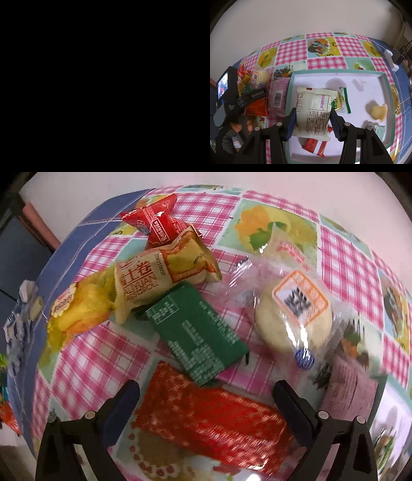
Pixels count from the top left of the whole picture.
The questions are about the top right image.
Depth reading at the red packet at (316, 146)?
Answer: 12.5 centimetres
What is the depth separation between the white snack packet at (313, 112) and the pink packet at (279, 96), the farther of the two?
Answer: 6.1 centimetres
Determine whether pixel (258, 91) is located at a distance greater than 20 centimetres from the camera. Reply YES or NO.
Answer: NO
